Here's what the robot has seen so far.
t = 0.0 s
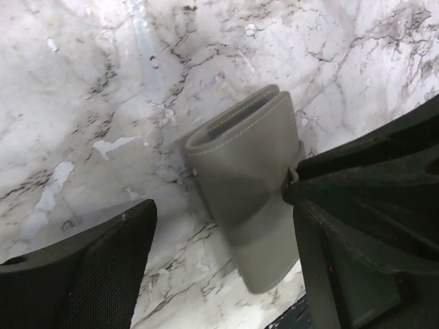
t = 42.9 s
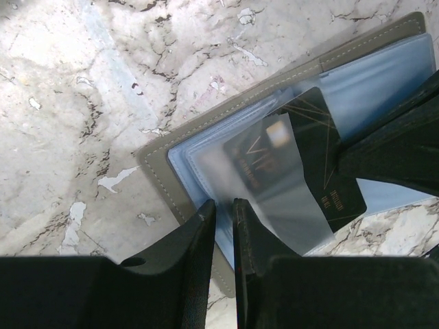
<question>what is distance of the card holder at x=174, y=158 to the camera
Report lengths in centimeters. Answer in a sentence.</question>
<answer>In camera coordinates, the card holder at x=174, y=158 has a depth of 14.6 centimeters.</answer>
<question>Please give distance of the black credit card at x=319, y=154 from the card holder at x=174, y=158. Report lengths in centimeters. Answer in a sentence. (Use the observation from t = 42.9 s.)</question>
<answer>The distance separating the black credit card at x=319, y=154 and the card holder at x=174, y=158 is roughly 7.4 centimeters.</answer>
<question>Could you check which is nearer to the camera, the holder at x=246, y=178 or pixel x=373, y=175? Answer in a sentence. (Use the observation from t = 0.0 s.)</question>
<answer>Of pixel x=373, y=175 and the holder at x=246, y=178, the one nearer the lens is pixel x=373, y=175.</answer>
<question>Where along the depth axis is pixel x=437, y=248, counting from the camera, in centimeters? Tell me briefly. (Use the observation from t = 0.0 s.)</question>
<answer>In camera coordinates, pixel x=437, y=248 has a depth of 12.0 centimeters.</answer>
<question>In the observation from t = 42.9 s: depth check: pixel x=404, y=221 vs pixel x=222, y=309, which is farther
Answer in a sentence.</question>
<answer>Of pixel x=404, y=221 and pixel x=222, y=309, the more distant from the viewpoint is pixel x=404, y=221.</answer>
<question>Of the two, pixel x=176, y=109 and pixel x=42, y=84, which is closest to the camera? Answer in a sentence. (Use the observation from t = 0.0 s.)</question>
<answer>Pixel x=176, y=109 and pixel x=42, y=84 differ in depth, and the closer of them is pixel x=42, y=84.</answer>
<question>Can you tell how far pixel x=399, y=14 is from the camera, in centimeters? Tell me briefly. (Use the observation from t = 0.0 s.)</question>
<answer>The range from the camera to pixel x=399, y=14 is 24.7 centimeters.</answer>
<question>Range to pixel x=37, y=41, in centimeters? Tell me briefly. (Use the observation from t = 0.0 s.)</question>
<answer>Looking through the camera, pixel x=37, y=41 is about 11.5 centimeters away.</answer>
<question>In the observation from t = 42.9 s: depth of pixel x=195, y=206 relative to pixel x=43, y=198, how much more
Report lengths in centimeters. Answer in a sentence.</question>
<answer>The depth gap between pixel x=43, y=198 and the farther pixel x=195, y=206 is 2.1 centimeters.</answer>
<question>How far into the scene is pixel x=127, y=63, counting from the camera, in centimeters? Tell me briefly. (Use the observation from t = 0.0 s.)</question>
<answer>The range from the camera to pixel x=127, y=63 is 13.4 centimeters.</answer>
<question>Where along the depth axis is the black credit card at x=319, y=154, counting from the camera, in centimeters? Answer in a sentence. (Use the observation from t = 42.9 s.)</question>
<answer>As far as I can tell, the black credit card at x=319, y=154 is 15.1 centimeters from the camera.</answer>
